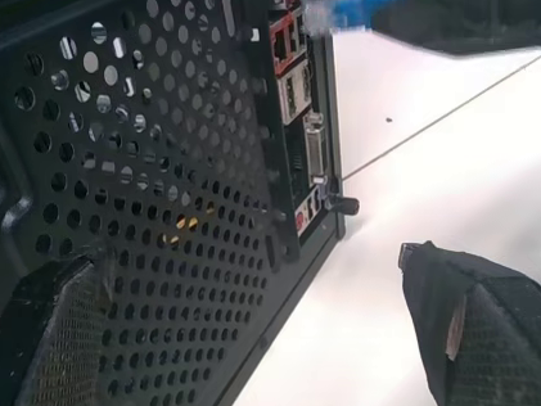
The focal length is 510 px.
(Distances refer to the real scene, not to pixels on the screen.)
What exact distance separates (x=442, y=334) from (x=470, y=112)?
364 millimetres

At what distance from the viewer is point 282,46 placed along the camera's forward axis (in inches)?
8.24

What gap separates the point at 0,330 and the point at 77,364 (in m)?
0.02

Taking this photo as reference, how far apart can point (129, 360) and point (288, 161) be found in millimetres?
118

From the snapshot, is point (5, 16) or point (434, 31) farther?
point (434, 31)

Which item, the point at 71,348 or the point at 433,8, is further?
the point at 433,8

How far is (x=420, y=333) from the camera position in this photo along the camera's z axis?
96 mm

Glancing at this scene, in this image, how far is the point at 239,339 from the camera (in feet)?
0.70

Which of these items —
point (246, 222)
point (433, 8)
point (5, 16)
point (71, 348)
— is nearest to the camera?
point (71, 348)

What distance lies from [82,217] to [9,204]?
0.02 metres

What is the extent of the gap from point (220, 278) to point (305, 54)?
0.341 feet

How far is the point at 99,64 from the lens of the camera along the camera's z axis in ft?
0.42

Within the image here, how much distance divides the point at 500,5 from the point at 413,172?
0.732 feet

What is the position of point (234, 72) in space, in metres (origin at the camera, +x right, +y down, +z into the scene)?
(-0.013, -0.047, 0.185)

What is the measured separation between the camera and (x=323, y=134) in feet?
0.83

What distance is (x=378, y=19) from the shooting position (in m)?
0.17

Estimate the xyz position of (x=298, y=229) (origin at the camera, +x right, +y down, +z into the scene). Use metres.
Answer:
(0.014, 0.014, 0.257)

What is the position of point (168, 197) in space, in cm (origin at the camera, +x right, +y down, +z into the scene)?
(-3.2, -0.2, 16.0)

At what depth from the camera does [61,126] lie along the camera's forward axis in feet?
0.39

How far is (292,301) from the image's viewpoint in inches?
10.11

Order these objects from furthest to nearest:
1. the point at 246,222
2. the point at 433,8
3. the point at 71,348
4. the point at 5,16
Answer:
the point at 246,222 → the point at 433,8 → the point at 5,16 → the point at 71,348

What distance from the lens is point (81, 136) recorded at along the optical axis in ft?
0.41

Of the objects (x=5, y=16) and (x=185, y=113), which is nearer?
(x=5, y=16)
